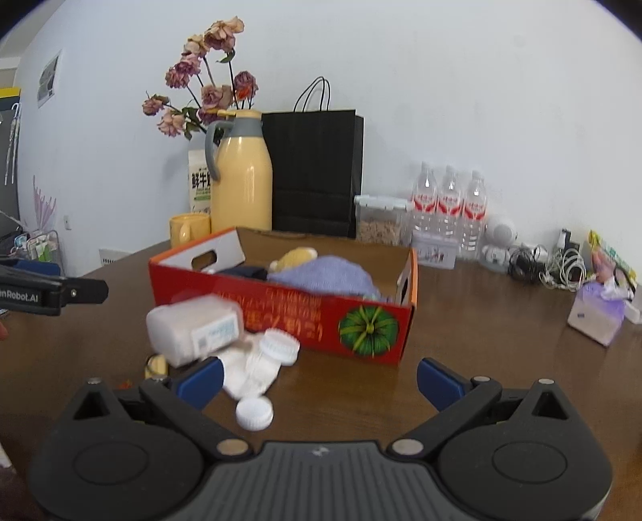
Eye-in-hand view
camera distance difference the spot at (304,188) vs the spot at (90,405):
60.8 centimeters
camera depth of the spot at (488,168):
61.2 centimeters
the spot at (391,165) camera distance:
68.9 centimeters
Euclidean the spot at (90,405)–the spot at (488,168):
80.3 centimeters
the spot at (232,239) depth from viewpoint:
52.6 centimeters
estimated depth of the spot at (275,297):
29.9 centimeters
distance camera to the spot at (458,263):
64.6 centimeters
